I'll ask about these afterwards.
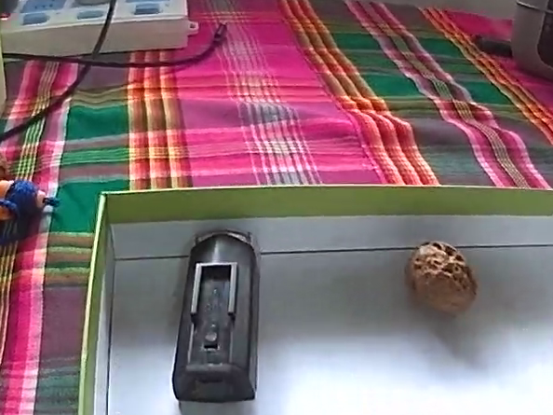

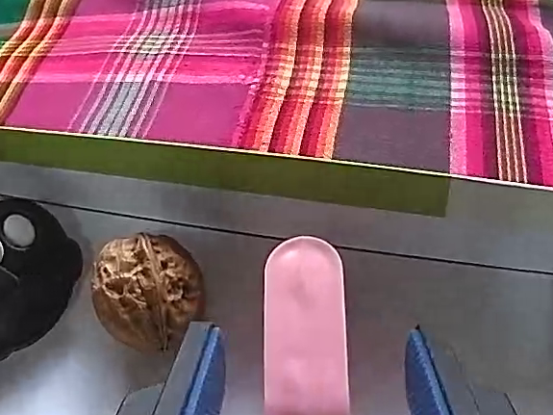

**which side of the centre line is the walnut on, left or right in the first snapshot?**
Right

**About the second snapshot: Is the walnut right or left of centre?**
Left

